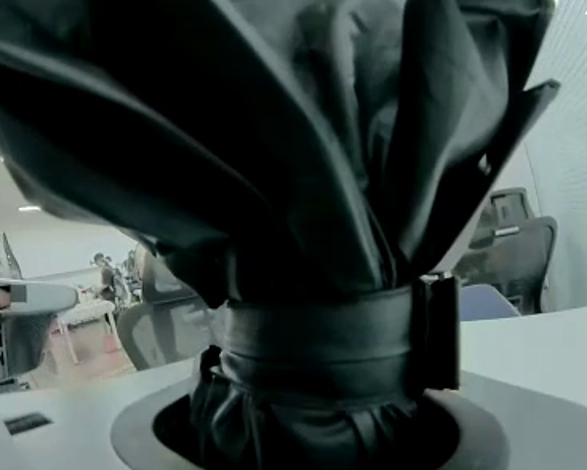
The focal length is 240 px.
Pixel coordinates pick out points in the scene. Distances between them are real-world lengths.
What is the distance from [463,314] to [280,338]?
917 millimetres

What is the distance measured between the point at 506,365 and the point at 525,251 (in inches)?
25.02

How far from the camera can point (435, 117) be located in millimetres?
63

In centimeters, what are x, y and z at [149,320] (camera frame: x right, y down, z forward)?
(-39.6, 23.1, 59.2)

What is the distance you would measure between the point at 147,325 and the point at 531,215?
1.437 m

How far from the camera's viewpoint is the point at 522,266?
0.769m

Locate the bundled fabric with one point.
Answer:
[274, 187]

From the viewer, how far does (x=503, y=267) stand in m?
0.791

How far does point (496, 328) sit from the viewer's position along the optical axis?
0.570m

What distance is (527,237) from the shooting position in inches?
29.09

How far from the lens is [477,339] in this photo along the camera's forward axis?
0.548 m

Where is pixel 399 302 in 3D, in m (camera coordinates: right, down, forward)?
(0.037, 0.024, 0.078)

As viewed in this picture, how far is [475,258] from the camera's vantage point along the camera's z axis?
32.85 inches

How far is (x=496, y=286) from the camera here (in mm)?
815
